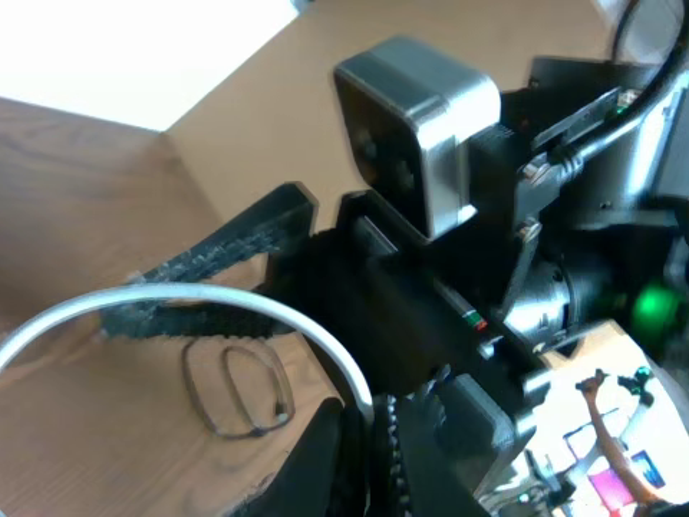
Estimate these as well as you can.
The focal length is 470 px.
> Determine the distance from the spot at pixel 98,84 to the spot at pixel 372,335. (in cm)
Looks like 72.3 cm.
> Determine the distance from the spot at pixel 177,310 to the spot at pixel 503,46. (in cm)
Looks like 79.7 cm.
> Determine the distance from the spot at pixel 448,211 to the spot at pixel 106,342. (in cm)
Looks like 51.2 cm.
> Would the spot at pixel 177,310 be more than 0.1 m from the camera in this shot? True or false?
True
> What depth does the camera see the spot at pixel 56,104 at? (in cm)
That's 69.0 cm.
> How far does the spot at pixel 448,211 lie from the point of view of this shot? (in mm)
I'd estimate 129 mm.
